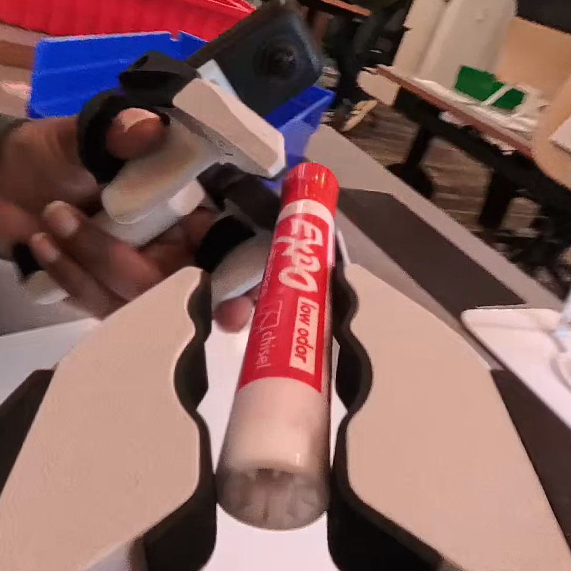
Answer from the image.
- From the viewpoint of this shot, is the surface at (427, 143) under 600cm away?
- yes
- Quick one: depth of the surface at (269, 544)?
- approximately 24.7cm
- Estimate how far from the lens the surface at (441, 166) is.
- approximately 436.7cm
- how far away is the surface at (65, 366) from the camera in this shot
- approximately 9.3cm
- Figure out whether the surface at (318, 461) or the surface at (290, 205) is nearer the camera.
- the surface at (318, 461)
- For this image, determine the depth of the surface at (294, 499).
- approximately 8.1cm
